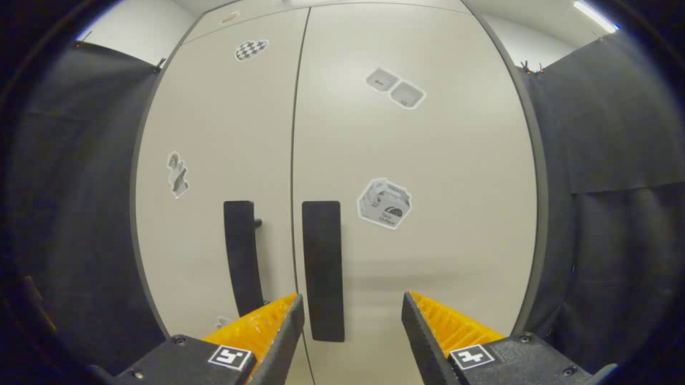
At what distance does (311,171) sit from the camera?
207mm

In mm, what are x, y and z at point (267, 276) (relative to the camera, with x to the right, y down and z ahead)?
(-76, 95, 208)

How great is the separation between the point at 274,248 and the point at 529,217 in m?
0.259

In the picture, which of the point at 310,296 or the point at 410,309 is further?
the point at 310,296

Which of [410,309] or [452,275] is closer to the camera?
[410,309]

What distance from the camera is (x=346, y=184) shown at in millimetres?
202

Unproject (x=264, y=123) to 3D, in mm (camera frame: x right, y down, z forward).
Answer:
(-80, -80, 218)

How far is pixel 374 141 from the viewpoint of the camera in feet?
0.664

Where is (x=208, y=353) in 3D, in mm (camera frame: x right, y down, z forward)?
(-56, 72, 58)

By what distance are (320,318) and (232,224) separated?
0.122 metres

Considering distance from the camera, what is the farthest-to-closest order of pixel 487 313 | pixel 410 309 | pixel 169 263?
1. pixel 169 263
2. pixel 487 313
3. pixel 410 309

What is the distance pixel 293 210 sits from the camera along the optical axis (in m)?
0.208

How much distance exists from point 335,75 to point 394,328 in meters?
0.298

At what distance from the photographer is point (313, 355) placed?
191mm

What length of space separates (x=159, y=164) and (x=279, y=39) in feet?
0.790

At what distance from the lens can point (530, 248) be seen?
0.567ft

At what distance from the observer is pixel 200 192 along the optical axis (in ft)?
0.718

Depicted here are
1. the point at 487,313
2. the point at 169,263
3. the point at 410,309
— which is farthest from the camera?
the point at 169,263

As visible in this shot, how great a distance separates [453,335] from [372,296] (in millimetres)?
118

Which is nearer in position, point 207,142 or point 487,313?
point 487,313

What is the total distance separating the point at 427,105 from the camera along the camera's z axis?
7.86 inches

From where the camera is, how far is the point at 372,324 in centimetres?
18.8

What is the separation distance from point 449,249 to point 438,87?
18.3 centimetres
